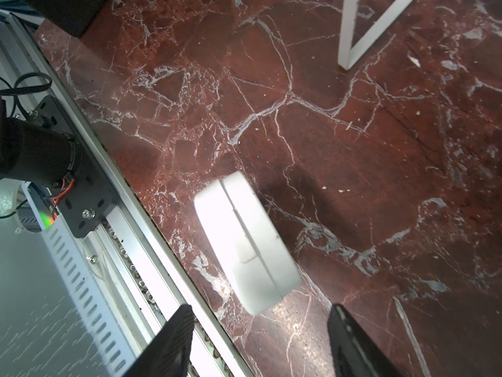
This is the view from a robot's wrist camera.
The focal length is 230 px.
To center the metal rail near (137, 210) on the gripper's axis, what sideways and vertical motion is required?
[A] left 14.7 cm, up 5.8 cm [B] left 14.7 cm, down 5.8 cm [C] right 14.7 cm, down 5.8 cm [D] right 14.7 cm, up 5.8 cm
B
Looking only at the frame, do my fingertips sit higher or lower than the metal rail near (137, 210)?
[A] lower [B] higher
A
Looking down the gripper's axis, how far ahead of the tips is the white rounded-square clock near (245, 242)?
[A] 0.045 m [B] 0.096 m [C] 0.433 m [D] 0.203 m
A
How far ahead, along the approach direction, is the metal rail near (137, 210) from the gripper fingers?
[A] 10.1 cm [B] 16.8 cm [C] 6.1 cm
B
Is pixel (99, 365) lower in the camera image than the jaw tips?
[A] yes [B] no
A
